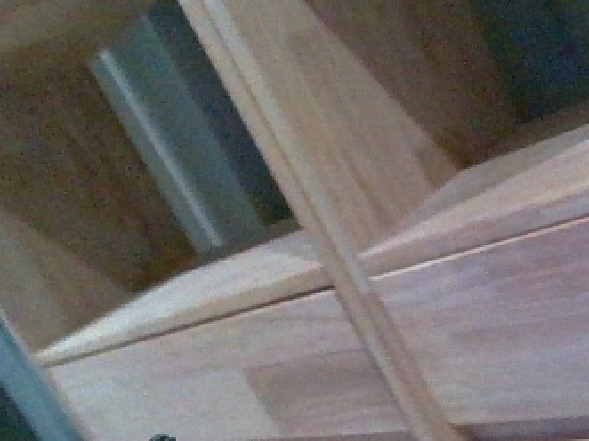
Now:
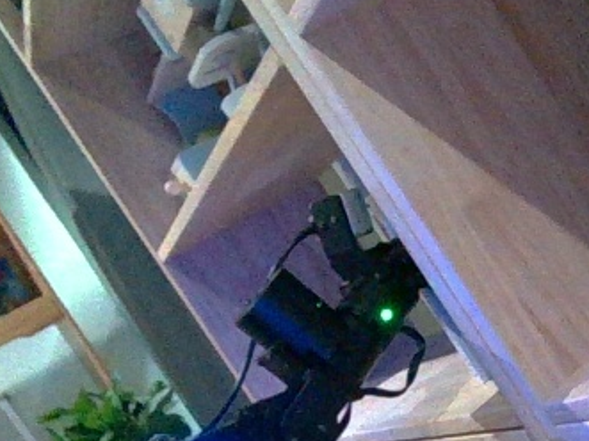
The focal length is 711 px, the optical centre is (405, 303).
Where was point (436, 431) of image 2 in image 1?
[230, 307]
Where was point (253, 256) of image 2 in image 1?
[2, 140]
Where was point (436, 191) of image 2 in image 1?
[260, 13]
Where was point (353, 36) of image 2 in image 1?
out of view
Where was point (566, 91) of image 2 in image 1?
out of view
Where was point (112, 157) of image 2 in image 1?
out of view
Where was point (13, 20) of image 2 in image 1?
out of view
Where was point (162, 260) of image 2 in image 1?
out of view
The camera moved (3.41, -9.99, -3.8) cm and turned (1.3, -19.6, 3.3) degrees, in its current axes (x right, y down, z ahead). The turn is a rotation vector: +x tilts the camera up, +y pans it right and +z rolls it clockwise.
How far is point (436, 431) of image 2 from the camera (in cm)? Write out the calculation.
Match in image 1: (230, 307)
Lens distortion: small
Without the rotation = (230, 307) rotated by (-1.3, 19.6, -3.3) degrees = (478, 326)
Disparity in y = 326 - 431 = -105 px
Pixels from centre = 326 - 303 = 23 px
Depth = (focal length * move down - pixels from centre * move ahead) / disparity = (711 * (-9.99) - 23 * (-3.8)) / (-105) = (-7102.89 - (-87.4)) / (-105) = -7015.49 / (-105) = 66.8 cm
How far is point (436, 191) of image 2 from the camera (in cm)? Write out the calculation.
Match in image 1: (260, 13)
Lens distortion: small
Without the rotation = (260, 13) rotated by (-1.3, 19.6, -3.3) degrees = (490, 37)
Disparity in y = 37 - 191 = -154 px
Pixels from centre = 37 - 303 = -266 px
Depth = (focal length * move down - pixels from centre * move ahead) / disparity = (711 * (-9.99) - (-266) * (-3.8)) / (-154) = (-7102.89 - 1010.8) / (-154) = -8113.69 / (-154) = 52.7 cm
